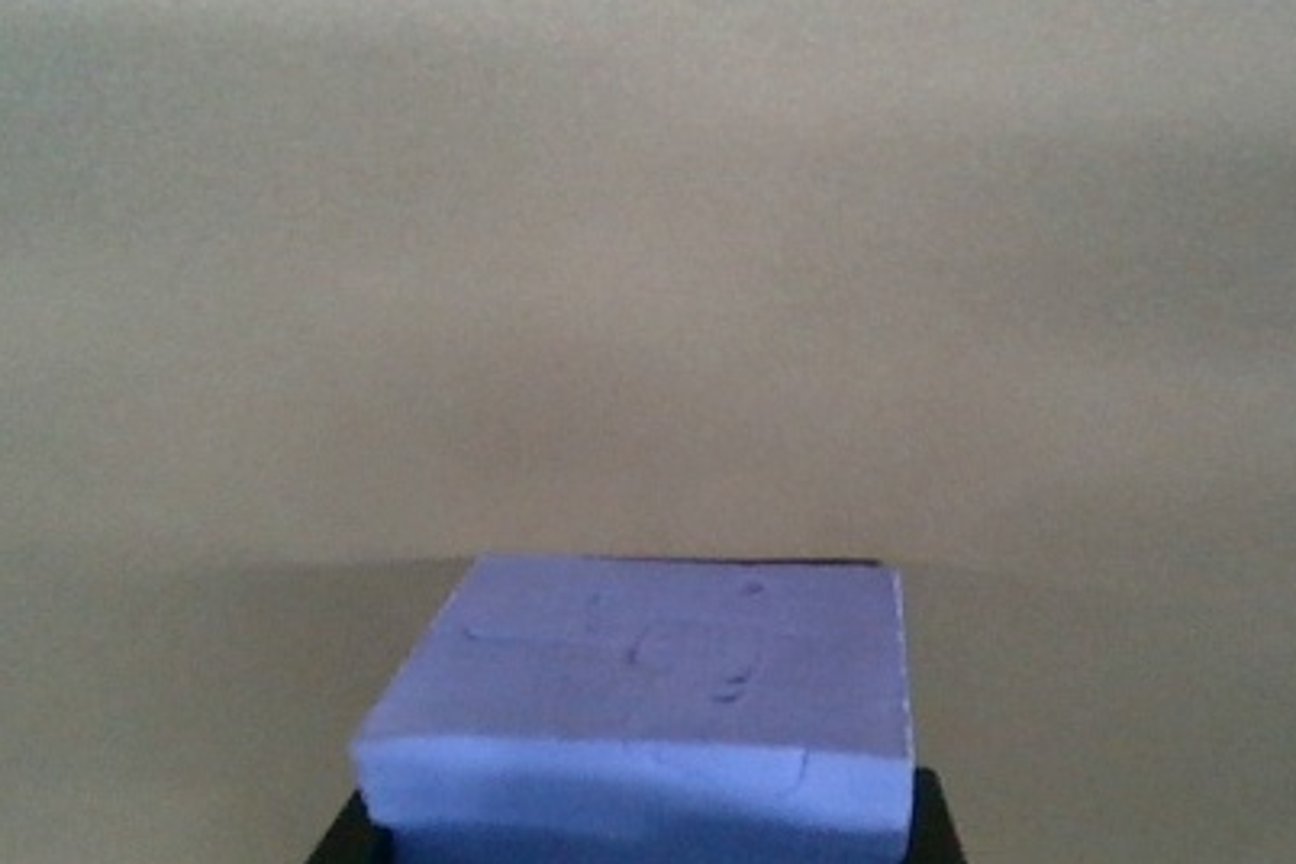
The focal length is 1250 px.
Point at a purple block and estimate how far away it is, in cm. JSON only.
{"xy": [633, 765], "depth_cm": 12.7}
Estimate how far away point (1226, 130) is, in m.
0.163
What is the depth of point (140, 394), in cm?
17.4
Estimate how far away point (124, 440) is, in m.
0.177
